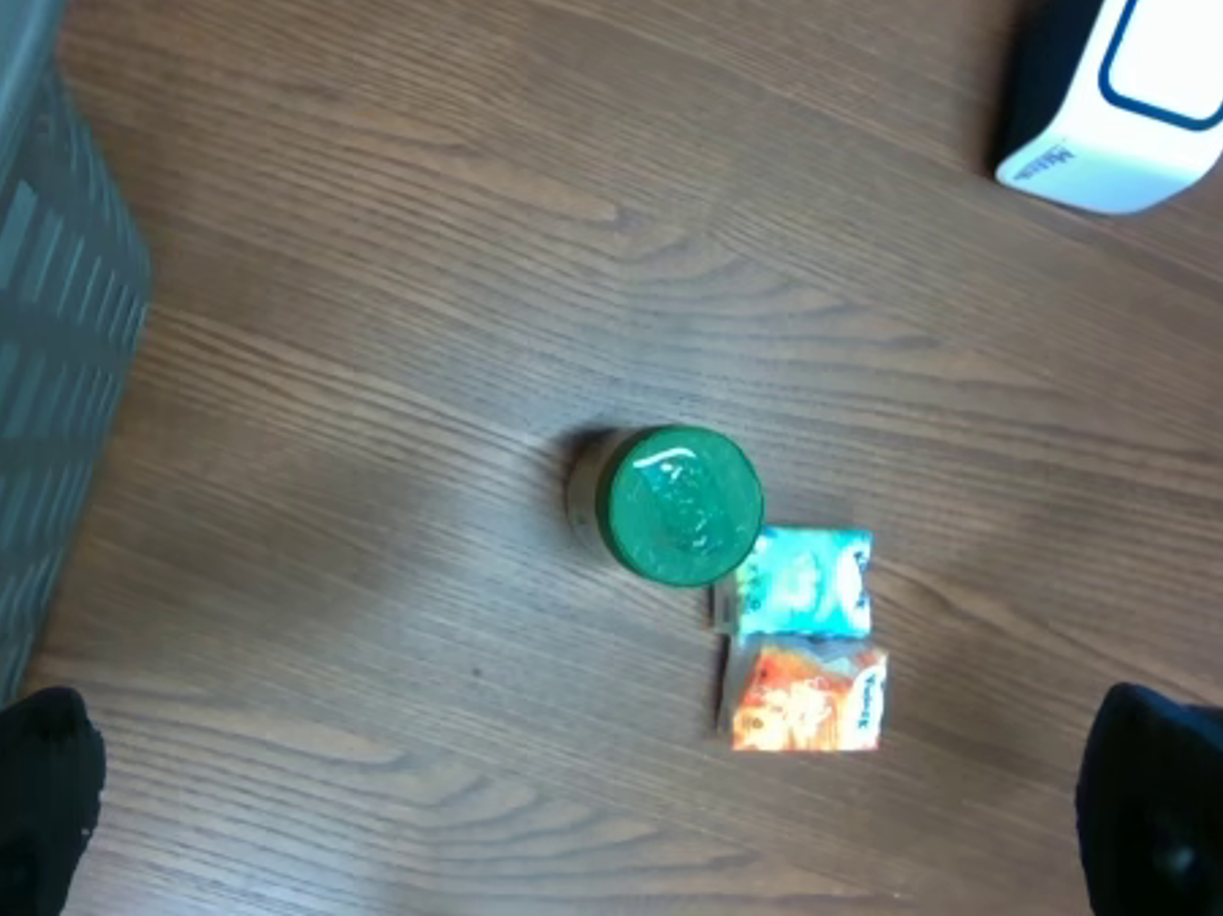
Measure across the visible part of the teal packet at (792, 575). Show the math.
Physical span ≈ 4.9 cm
Endpoints: (791, 630), (794, 527)
Span in pixels = √((794 - 791)² + (630 - 527)²) = 103 px
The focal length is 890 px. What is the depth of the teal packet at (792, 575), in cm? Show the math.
Depth = focal length · physical span / span in pixels = 890 · 4.9 / 103 = 42.3 cm
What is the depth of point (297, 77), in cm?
41.9
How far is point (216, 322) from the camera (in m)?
0.409
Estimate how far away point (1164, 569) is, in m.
0.484
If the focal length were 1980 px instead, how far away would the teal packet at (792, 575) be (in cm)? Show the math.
Depth = focal length · physical span / span in pixels = 1980 · 4.9 / 103 = 94.2 cm
